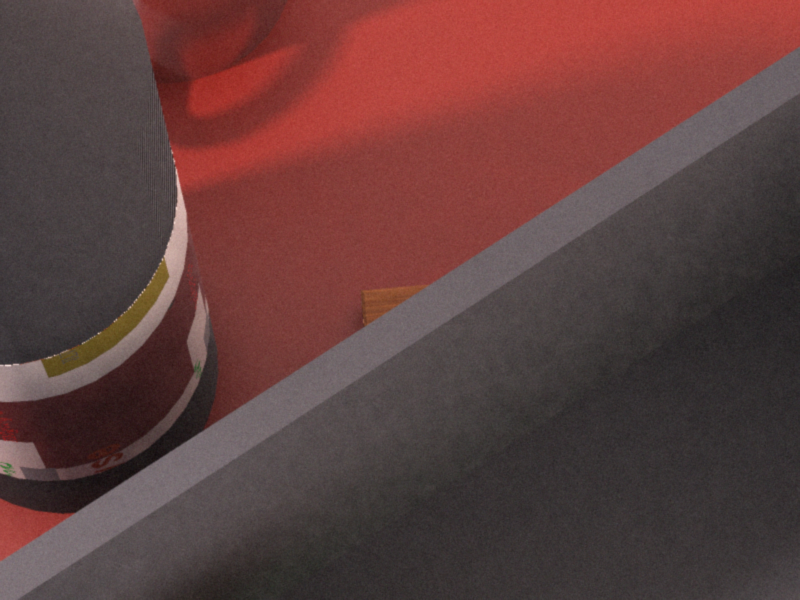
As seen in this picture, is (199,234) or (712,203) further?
(199,234)

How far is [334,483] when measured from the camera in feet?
2.545

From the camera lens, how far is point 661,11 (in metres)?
0.911

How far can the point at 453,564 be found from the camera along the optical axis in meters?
0.856

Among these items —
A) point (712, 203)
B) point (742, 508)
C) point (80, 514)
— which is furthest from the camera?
point (742, 508)

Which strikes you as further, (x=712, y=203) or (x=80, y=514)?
(x=712, y=203)

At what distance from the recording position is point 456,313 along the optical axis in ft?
2.311

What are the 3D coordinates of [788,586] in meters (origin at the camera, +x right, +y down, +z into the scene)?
(0.113, 0.083, 0.854)

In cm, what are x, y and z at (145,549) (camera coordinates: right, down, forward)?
(-6.2, 6.1, 71.6)

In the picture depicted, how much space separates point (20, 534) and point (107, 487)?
36 millimetres

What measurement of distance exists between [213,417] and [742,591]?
0.536ft

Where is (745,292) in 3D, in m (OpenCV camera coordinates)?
(0.103, -0.002, 0.881)

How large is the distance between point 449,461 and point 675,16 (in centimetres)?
16.8

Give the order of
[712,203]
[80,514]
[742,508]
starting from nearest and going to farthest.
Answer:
[80,514] → [712,203] → [742,508]

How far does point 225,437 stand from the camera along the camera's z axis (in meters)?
0.696

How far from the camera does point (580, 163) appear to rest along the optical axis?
89.7 centimetres

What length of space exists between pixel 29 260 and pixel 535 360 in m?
0.188

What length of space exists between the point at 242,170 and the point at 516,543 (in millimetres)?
143

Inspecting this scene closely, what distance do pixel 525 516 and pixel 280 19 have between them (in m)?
0.175

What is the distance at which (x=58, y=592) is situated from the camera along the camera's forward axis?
0.701 m

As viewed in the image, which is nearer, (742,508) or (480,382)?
(480,382)

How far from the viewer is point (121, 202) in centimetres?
66.3

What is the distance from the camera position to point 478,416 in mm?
811
